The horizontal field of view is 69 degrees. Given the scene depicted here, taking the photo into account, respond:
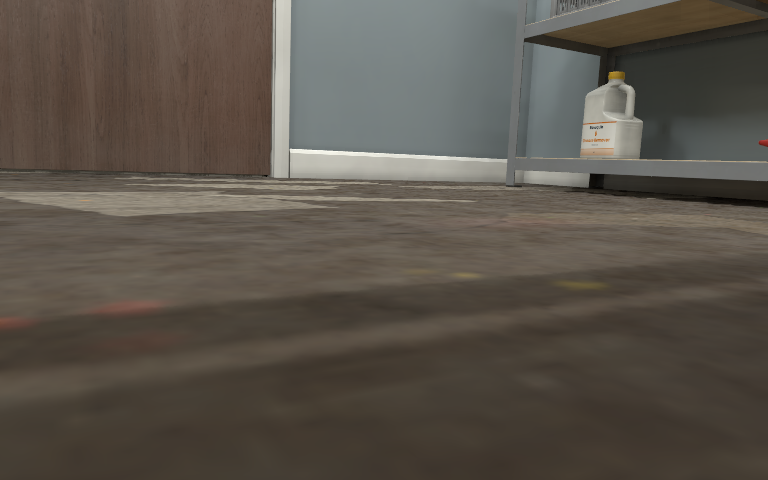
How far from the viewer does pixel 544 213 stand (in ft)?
2.709

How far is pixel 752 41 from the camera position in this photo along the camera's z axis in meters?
1.630

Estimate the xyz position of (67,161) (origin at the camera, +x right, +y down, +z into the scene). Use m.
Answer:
(-0.913, -0.227, 1.601)

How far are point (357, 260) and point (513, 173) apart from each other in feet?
5.166

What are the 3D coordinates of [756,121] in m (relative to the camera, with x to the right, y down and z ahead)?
(1.093, -0.348, 1.628)

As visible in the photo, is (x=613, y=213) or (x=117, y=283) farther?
(x=613, y=213)

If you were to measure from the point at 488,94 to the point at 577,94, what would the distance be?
0.351m

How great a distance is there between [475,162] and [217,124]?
1053 mm

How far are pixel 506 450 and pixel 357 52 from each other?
78.81 inches

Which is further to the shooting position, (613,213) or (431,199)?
(431,199)

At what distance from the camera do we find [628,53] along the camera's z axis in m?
1.970

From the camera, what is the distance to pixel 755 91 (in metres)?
1.627

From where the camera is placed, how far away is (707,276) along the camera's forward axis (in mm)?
365

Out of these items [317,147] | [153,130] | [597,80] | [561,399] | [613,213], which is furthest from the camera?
[597,80]

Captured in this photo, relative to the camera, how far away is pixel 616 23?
169.9 cm

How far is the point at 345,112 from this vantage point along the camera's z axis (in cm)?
200.3

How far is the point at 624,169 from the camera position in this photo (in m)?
1.493

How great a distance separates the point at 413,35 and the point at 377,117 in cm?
34.4

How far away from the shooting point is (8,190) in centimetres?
86.1

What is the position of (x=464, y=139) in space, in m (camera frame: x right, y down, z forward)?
(0.331, -0.413, 2.278)

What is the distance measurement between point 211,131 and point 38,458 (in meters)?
1.779

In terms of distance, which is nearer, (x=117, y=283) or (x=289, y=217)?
(x=117, y=283)

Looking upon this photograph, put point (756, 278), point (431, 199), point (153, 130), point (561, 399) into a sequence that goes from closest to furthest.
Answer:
point (561, 399)
point (756, 278)
point (431, 199)
point (153, 130)
